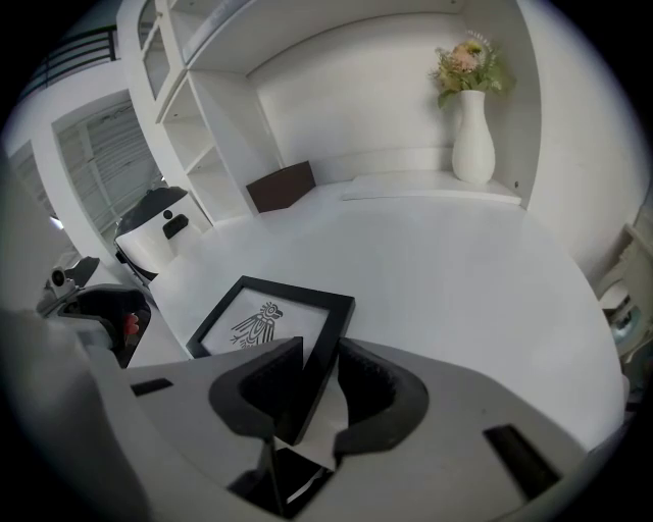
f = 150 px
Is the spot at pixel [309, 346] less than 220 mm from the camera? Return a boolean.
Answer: true
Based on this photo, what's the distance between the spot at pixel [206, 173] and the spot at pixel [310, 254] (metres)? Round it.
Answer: 0.64 m
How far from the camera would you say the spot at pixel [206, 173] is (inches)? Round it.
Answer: 20 in
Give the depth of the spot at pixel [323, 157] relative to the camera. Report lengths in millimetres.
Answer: 471 mm
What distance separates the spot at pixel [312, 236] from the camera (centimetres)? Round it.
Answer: 26 cm
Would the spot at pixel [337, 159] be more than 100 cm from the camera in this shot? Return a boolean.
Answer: false
